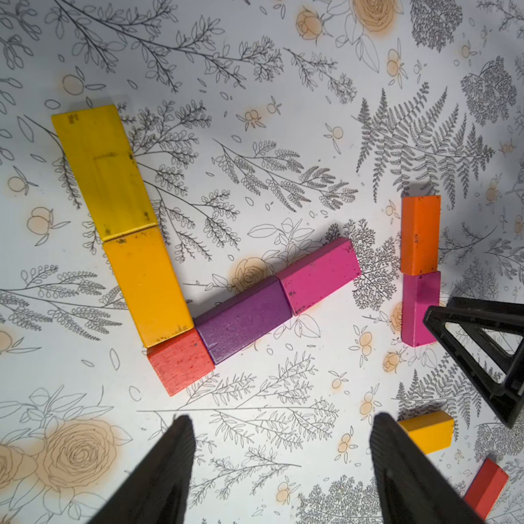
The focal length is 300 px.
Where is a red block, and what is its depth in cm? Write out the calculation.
Location: (180, 363)
Edges: (169, 339), (192, 383)
Span in the image = √((192 − 169)² + (383 − 339)²) = 50 px
Real span ≈ 3.0 cm
Distance from the camera = focal length × real span / span in the image = 300 × 3.0 / 50 = 18.0 cm
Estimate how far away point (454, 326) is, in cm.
29.2
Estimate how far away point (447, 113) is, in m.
0.252
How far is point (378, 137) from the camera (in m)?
0.227
